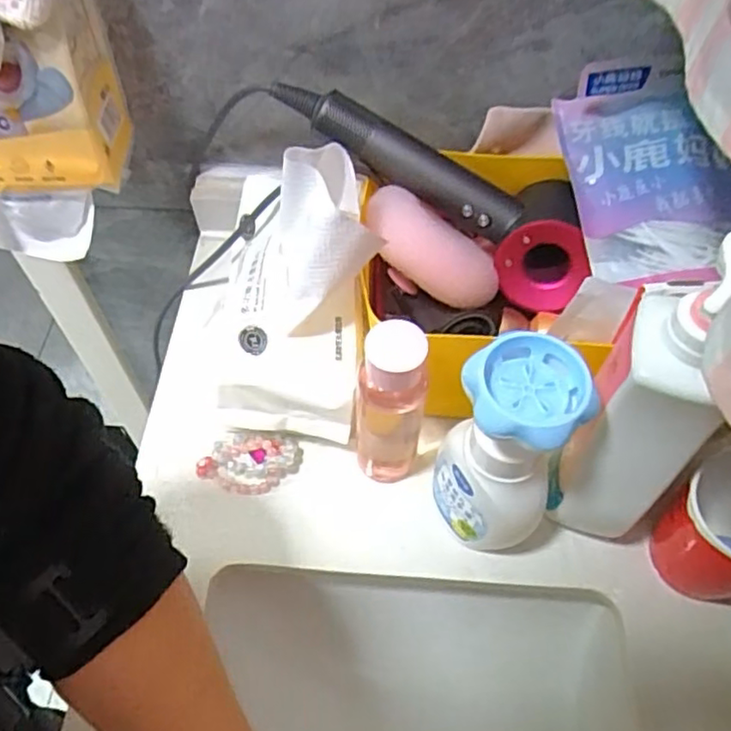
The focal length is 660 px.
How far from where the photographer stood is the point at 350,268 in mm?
436

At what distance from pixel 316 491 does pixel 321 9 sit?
0.37 meters

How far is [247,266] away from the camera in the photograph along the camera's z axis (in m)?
0.51

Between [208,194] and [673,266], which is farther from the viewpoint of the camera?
[208,194]

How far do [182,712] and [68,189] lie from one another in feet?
1.39

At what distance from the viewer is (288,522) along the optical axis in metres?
0.50

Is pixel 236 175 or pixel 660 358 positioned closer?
pixel 660 358

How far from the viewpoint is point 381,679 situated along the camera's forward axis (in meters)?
0.54

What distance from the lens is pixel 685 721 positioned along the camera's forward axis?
1.450ft

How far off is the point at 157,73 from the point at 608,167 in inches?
14.68

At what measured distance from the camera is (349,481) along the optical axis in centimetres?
52.5

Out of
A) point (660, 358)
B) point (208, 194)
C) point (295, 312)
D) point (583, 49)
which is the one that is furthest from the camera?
point (208, 194)

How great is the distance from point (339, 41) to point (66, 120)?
219 millimetres

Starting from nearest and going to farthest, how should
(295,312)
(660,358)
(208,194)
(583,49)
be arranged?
(660,358) → (295,312) → (583,49) → (208,194)

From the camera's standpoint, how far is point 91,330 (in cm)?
82.2

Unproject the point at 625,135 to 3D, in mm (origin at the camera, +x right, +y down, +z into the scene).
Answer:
(190, -168, 488)

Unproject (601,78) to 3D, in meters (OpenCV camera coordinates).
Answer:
(0.168, -0.204, 0.473)

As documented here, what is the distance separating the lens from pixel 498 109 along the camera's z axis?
0.53 m

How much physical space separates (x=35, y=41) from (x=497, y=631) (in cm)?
56.3

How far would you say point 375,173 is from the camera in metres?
0.53

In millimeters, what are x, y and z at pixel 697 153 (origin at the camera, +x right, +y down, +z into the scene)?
(240, -154, 484)

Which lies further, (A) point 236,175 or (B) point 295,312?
(A) point 236,175

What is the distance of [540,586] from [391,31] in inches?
16.97
